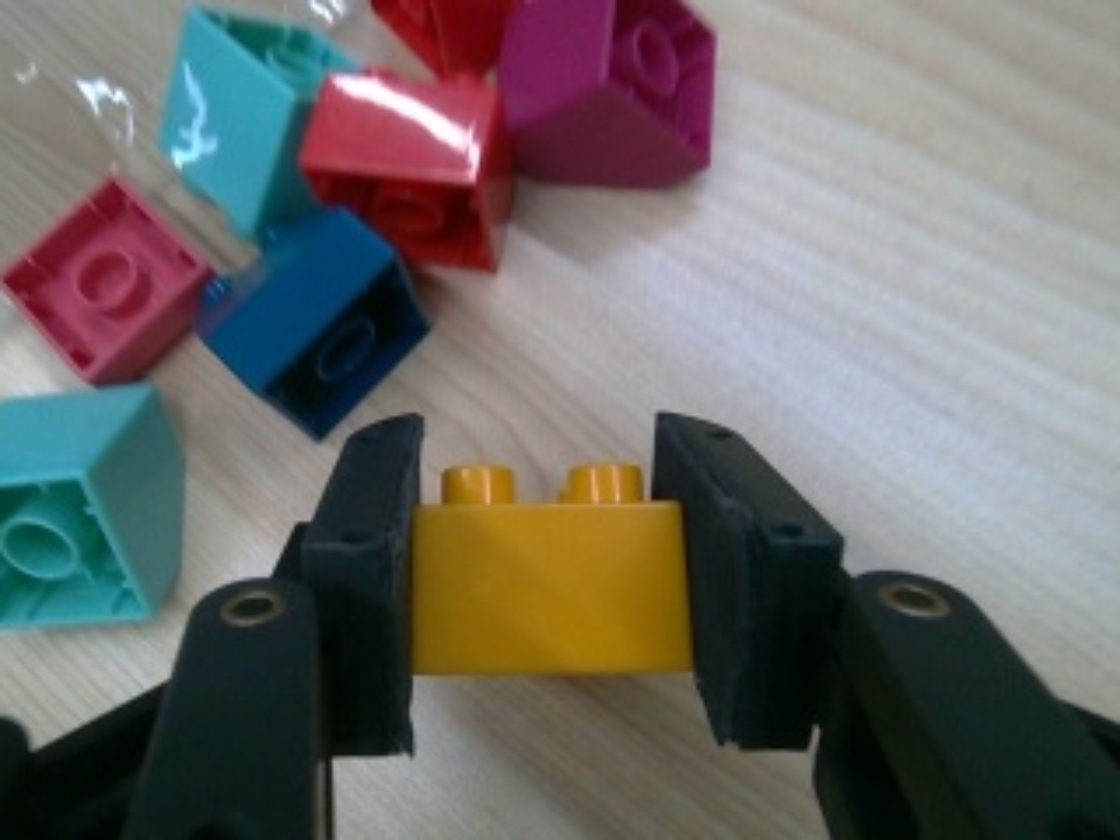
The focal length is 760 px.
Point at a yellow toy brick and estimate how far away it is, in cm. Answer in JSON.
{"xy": [551, 582], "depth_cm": 8.6}
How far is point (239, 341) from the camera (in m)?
0.118
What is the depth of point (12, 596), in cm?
13.5
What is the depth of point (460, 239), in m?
0.145
